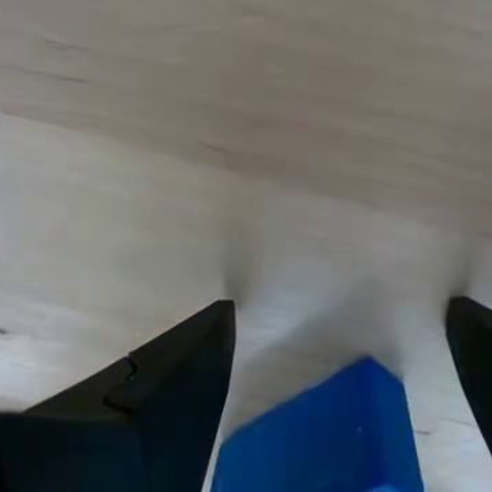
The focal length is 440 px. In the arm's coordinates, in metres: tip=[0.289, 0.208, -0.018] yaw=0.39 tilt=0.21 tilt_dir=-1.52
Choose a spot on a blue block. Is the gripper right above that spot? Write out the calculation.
Blue block: pixel (316, 436)
Going straight down, the gripper lands at: (348, 318)
Error right in the picture: about -0.007 m
Error up in the picture: about -0.019 m
Picture right, in the arm's axes = (cos(yaw), sin(yaw)) = (cos(0.39), sin(0.39)) = (0.925, 0.380)
Picture up, in the arm's axes = (-sin(yaw), cos(yaw)) = (-0.380, 0.925)
Move = error right * picture right + error up * picture up = -0.007 * (0.925, 0.380) + (-0.019) * (-0.380, 0.925) = (0.001, -0.020) m
Target = tip + move = (0.289, 0.208) + (0.001, -0.020) = (0.290, 0.188) m
Distance to move = sqrt(0.001^2 + (-0.020)^2) = 0.02002 m
Lined up (within 0.02 m)? 0.02002 >= 0.02, so no
